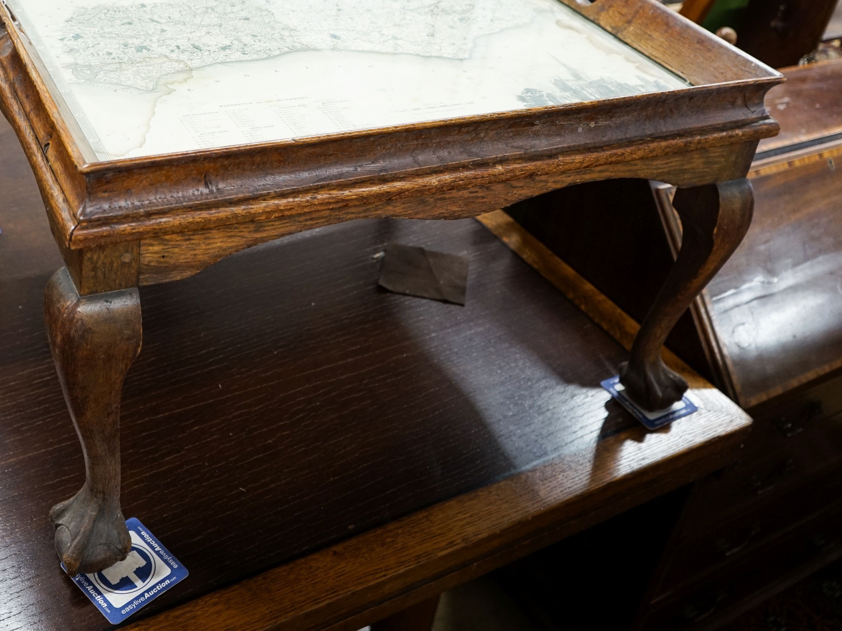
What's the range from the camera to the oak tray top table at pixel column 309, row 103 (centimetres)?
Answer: Looks like 120 cm.
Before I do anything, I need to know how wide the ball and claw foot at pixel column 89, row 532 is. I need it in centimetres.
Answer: It measures about 6 cm.
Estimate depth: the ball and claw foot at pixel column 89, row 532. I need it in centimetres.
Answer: Maybe 121 cm.
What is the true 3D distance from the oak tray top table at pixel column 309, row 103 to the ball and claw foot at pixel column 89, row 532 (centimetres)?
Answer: About 39 cm apart.
